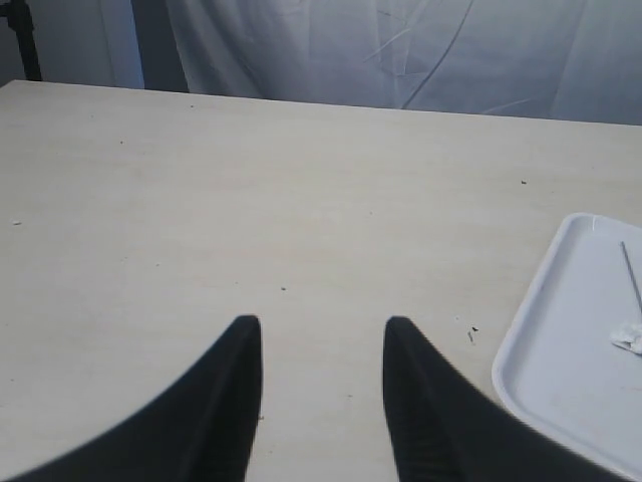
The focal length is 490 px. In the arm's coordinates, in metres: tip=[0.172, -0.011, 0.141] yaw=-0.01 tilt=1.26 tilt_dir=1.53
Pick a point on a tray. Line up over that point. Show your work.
Tray: at (547, 342)
Spot straight below the gripper: below the image
Error right in the image ~ 0.158 m
Error up in the image ~ 0.129 m
Image right, in the arm's axes = (cos(yaw), sin(yaw)) = (cos(-0.01), sin(-0.01)) = (1.000, -0.010)
Image up, in the arm's axes = (-sin(yaw), cos(yaw)) = (0.010, 1.000)
Move = error right * image right + error up * image up = 0.158 * (1.000, -0.010) + 0.129 * (0.010, 1.000) = (0.159, 0.127) m
Target = tip + move = (0.172, -0.011) + (0.159, 0.127) = (0.331, 0.116) m
Distance to move = sqrt(0.159**2 + 0.127**2) = 0.203 m
Lined up to begin with (within 0.02 m)? 0.203 >= 0.02, so no
